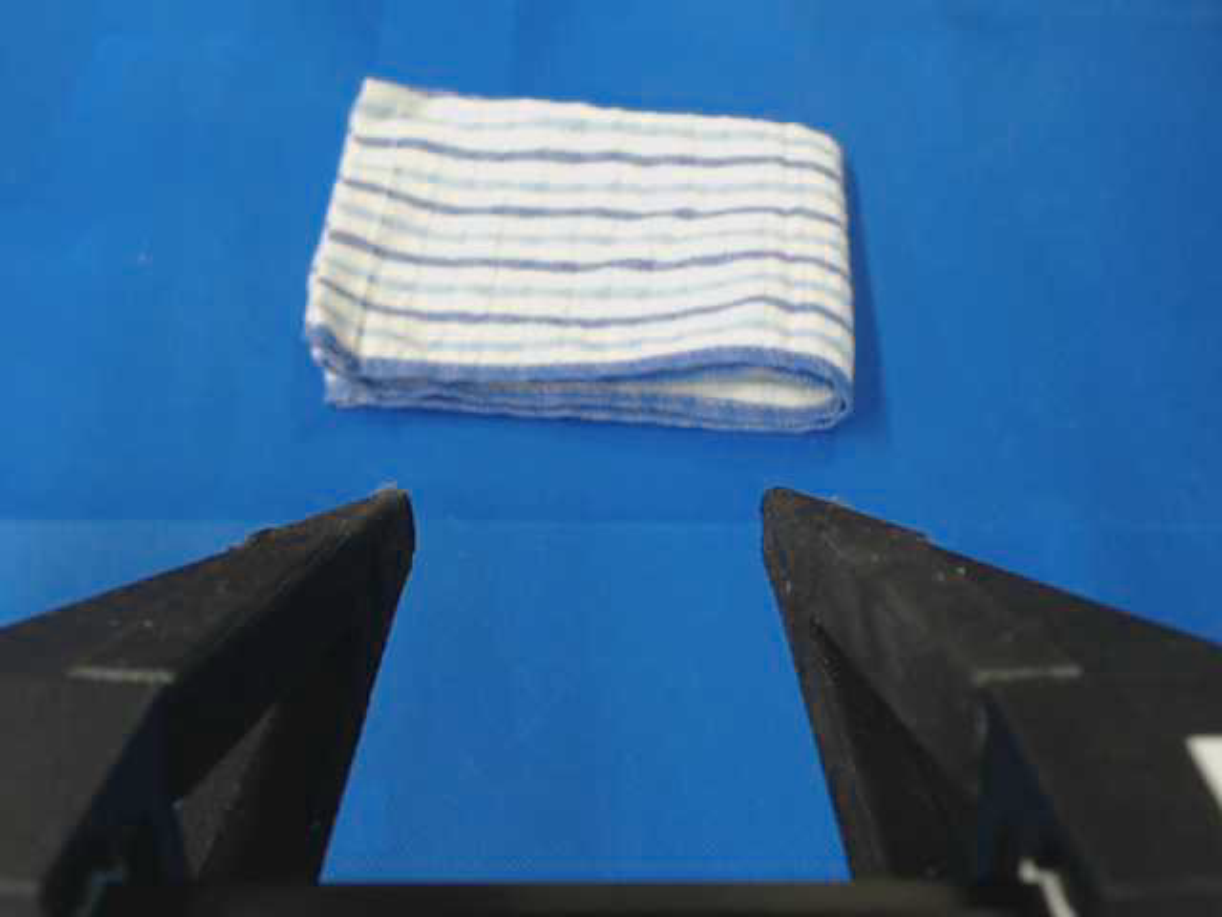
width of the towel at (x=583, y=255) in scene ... 17.7 centimetres
